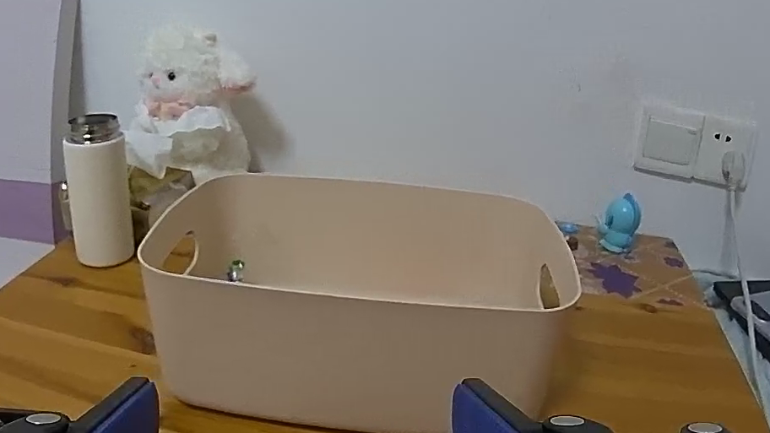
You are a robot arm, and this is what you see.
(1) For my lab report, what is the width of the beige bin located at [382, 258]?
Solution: Approx. 26.4 centimetres
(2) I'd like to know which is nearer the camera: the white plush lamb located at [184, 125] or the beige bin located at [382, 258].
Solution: The beige bin
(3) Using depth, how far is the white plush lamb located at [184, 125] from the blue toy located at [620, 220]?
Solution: Approx. 53.9 centimetres
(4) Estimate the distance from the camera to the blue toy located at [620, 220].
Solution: Approx. 70.2 centimetres
